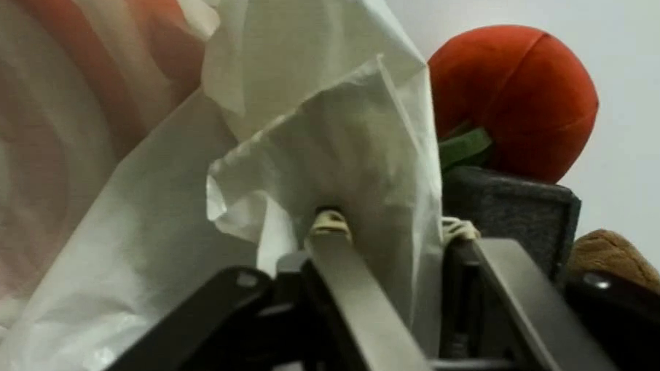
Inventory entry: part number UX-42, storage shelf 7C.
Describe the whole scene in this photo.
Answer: A gripper's jaws reach up from the bottom edge toward a crumpled, thin white sheet or bag, with orange-red markings at the upper left. To the right are a rounded red plush item with a green part, a dark grey block and part of a brown object, all on a pale surface.
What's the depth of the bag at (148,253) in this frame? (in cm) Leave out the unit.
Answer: 21.2
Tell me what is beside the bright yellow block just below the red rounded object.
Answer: The block just below the red rounded object is dark grey, not yellow, and a green piece is beside it.
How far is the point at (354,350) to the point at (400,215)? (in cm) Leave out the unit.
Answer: 5.9
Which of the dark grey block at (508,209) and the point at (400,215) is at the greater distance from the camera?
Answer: dark grey block at (508,209)
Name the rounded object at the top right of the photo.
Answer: A red plush toy, possibly a vegetable
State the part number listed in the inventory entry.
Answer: The part number listed is UX-42.
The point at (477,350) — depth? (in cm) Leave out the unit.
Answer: 13.9
